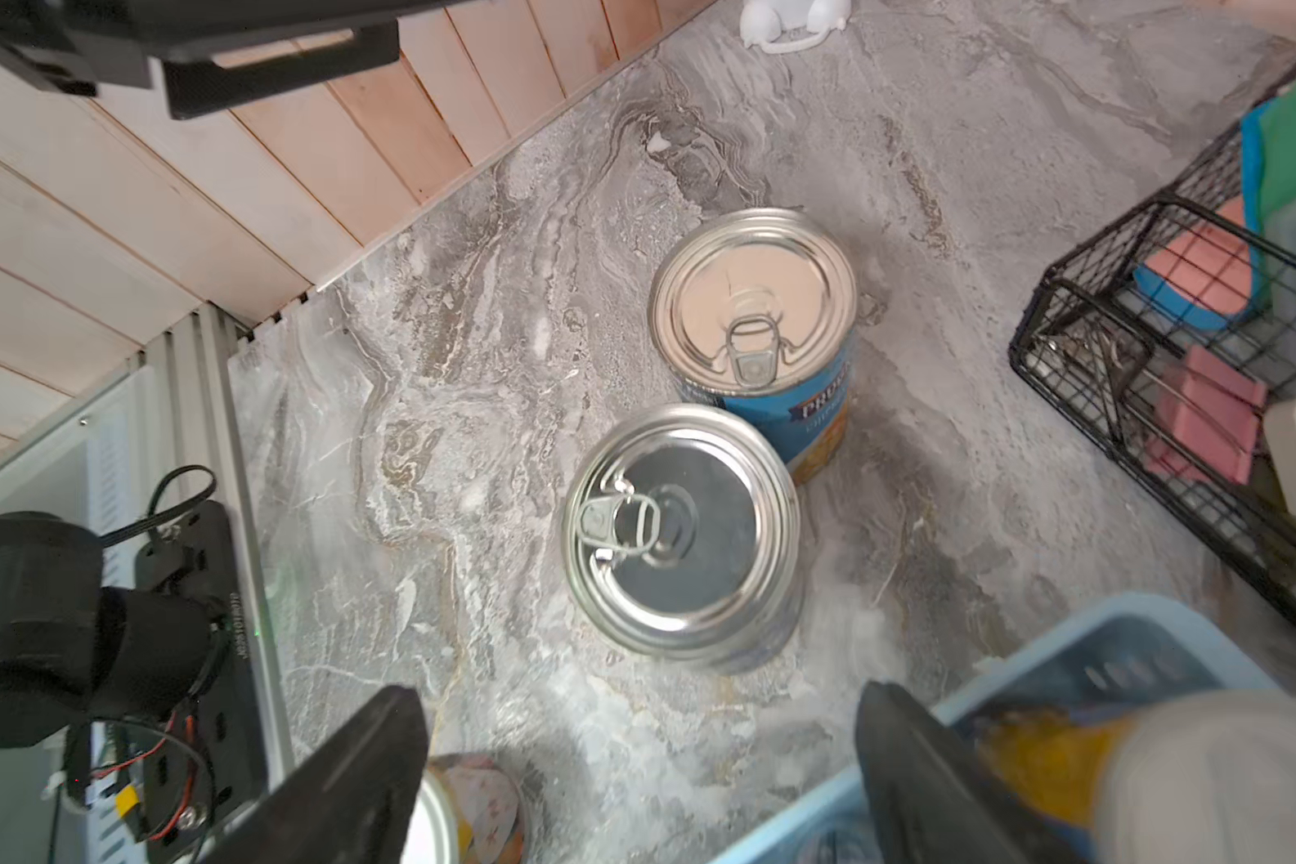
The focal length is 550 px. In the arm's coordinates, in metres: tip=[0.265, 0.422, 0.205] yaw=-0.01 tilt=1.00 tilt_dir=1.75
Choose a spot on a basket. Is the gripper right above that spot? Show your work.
Basket: pixel (1121, 368)
Going straight down, the gripper lands at: (758, 723)
Gap right in the picture ≈ 0.193 m
Gap up in the picture ≈ 0.148 m
Picture right, in the arm's axes = (cos(yaw), sin(yaw)) = (cos(-0.01), sin(-0.01)) = (1.000, -0.010)
Picture up, in the arm's axes = (-sin(yaw), cos(yaw)) = (0.010, 1.000)
Move = gap right * picture right + gap up * picture up = 0.193 * (1.000, -0.010) + 0.148 * (0.010, 1.000) = (0.194, 0.146) m
Goal = tip + move = (0.265, 0.422) + (0.194, 0.146) = (0.459, 0.568) m
Length of the move = sqrt(0.194^2 + 0.146^2) = 0.243 m
Lined up (within 0.02 m)? 0.243 >= 0.02, so no
